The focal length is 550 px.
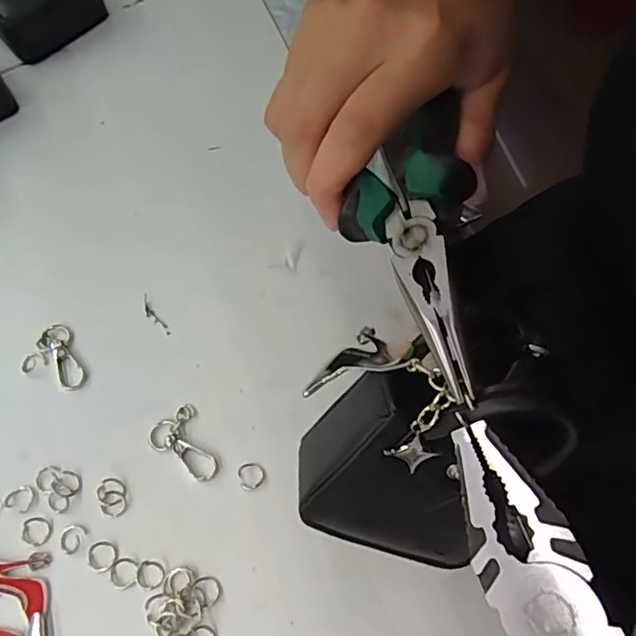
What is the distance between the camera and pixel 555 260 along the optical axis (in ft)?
1.440

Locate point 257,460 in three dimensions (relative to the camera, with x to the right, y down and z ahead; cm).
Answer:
(-2.9, 6.9, 26.3)

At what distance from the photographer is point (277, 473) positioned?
0.848 feet

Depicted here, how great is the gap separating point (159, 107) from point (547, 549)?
1.380ft

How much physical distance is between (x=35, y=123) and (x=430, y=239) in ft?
1.123

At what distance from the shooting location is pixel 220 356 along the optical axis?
0.291 meters

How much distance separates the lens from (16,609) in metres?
0.233

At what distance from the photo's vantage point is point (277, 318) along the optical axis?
0.987ft

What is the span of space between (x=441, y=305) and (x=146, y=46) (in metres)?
0.381

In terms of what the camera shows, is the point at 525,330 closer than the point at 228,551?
No

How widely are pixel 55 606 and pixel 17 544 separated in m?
0.034

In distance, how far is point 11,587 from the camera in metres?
0.237

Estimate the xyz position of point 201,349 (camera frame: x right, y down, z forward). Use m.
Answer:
(-0.063, 0.017, 0.293)

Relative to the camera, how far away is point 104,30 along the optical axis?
425 millimetres

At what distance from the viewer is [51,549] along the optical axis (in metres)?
0.245

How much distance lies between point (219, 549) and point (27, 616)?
8.5 cm

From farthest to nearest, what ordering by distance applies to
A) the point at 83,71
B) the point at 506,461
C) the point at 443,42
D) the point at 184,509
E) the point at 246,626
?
the point at 83,71
the point at 184,509
the point at 246,626
the point at 443,42
the point at 506,461

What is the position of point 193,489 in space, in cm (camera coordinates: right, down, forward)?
(-5.9, 8.1, 25.6)

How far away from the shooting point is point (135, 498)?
0.837 feet

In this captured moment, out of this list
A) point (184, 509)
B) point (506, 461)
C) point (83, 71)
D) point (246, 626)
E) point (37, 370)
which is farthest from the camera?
point (83, 71)

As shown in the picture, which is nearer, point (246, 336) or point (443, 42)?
point (443, 42)

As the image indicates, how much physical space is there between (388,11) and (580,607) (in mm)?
192

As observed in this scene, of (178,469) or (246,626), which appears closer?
(246,626)
